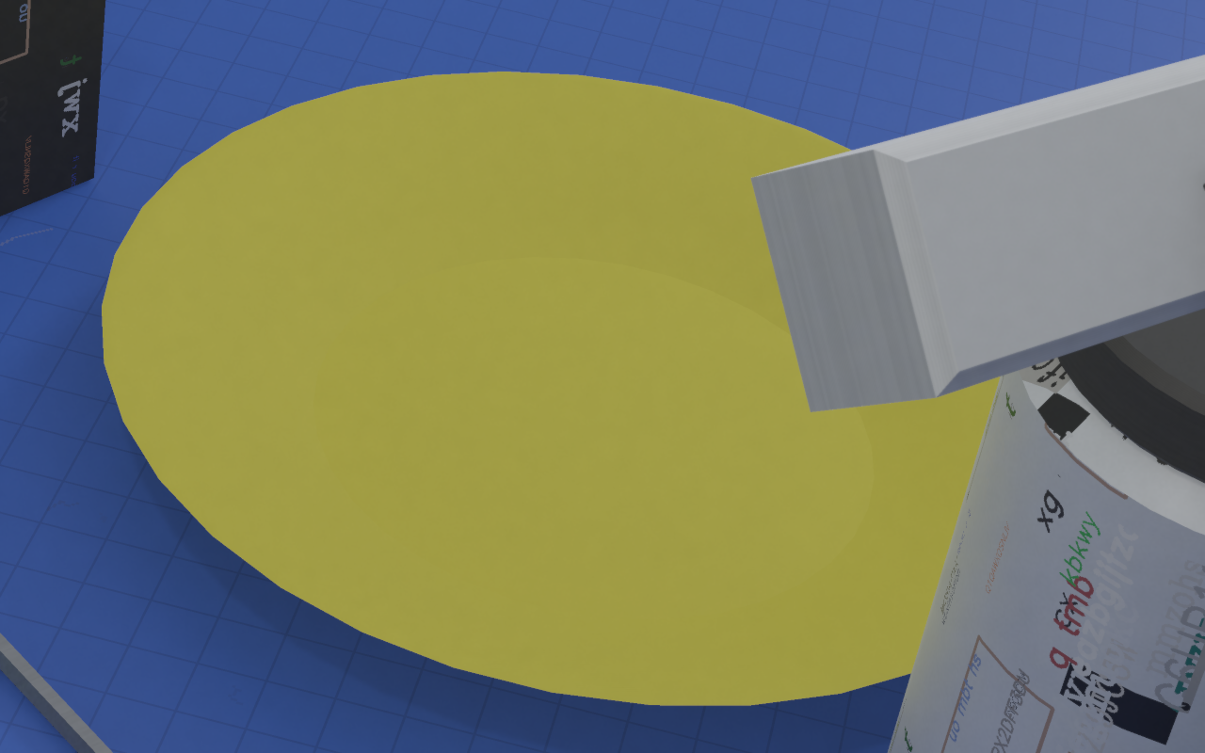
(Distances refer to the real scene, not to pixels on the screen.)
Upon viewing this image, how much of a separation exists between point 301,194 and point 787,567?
0.144m

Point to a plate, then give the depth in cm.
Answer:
(530, 392), 66.0 cm

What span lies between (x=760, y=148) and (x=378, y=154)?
91 mm

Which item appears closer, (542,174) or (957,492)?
(957,492)

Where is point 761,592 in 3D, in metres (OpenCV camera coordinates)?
(0.032, 0.044, 0.620)

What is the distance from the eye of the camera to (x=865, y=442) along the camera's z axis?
0.665 metres

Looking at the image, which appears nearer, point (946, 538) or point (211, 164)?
point (946, 538)

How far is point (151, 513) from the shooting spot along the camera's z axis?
2.021ft

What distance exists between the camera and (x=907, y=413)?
0.669m

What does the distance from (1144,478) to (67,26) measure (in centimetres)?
29.9

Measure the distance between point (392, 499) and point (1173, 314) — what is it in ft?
1.080

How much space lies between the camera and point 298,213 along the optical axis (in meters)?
0.681

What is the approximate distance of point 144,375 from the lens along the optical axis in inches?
24.23

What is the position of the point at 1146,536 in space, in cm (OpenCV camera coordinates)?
(8.4, 2.5, 47.0)

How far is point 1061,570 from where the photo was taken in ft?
1.591

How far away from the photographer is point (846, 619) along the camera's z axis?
60.7 cm

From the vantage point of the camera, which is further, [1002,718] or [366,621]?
[366,621]

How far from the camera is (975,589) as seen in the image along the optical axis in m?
0.508
